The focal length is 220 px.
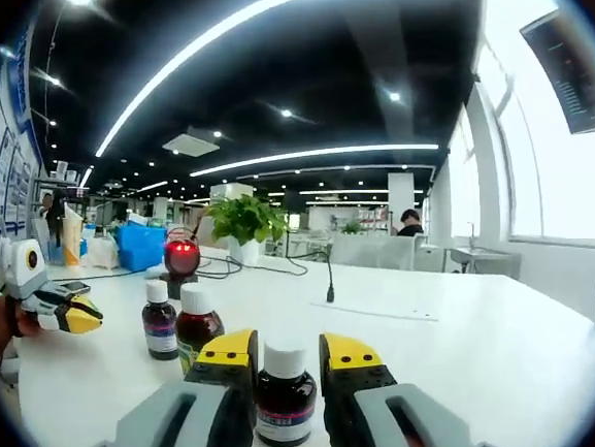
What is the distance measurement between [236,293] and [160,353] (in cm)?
33.2

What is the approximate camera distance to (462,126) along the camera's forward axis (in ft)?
7.466

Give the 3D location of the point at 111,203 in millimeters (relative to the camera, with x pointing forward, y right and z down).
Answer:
(4476, -5230, -597)

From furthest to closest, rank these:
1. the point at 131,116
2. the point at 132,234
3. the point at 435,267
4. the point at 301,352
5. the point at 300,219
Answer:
the point at 300,219, the point at 131,116, the point at 435,267, the point at 132,234, the point at 301,352

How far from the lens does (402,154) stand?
4134 mm

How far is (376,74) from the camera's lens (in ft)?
7.053

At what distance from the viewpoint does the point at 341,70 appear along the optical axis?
7.151ft

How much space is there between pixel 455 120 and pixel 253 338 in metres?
4.044

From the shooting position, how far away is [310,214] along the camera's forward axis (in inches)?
196.60

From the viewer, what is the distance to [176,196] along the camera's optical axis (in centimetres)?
490.9

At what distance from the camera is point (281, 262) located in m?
1.026

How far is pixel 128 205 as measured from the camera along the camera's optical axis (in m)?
4.753

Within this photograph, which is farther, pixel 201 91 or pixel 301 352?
pixel 201 91

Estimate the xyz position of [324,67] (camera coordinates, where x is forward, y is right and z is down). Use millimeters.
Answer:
(2151, 332, -1904)

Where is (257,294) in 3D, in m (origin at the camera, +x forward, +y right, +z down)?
(0.530, -0.103, 0.182)

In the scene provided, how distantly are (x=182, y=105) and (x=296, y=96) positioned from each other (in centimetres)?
183.8

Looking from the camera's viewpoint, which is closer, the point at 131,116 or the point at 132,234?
the point at 132,234

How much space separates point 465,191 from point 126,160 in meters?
7.415

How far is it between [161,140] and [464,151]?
18.266ft

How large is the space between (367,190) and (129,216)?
198.67 inches

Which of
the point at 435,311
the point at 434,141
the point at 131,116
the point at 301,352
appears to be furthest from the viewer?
the point at 434,141

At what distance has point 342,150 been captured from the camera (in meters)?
3.947

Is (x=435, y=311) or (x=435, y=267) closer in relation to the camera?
(x=435, y=311)
